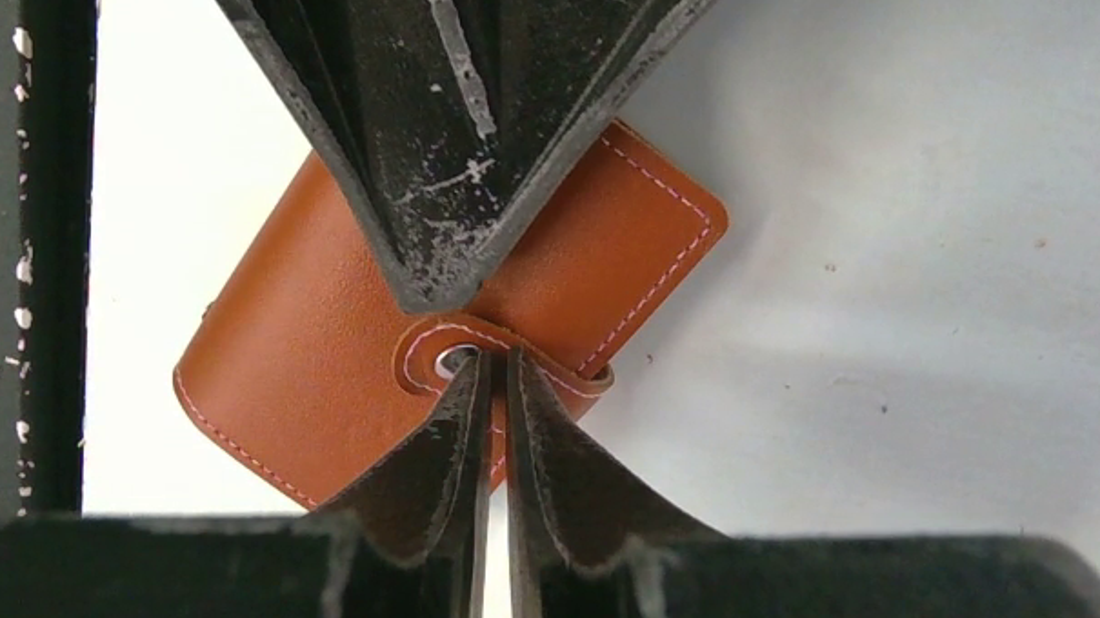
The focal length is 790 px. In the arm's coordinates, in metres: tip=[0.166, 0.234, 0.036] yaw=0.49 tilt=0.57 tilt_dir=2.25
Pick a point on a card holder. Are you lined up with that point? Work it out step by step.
Card holder: at (308, 378)
Spot straight below the gripper: (512, 314)
Error right in the picture ≈ -0.038 m
Error up in the picture ≈ -0.006 m
Picture right, in the arm's axes = (cos(yaw), sin(yaw)) = (cos(0.49), sin(0.49)) = (0.882, 0.471)
Picture up, in the arm's axes = (-sin(yaw), cos(yaw)) = (-0.471, 0.882)
Move = error right * picture right + error up * picture up = -0.038 * (0.882, 0.471) + (-0.006) * (-0.471, 0.882) = (-0.031, -0.023) m
New position = tip + move = (0.166, 0.234) + (-0.031, -0.023) = (0.135, 0.211) m
Length of the move = sqrt((-0.031)^2 + (-0.023)^2) = 0.039 m
Lined up (within 0.02 m)? 0.039 >= 0.02, so no
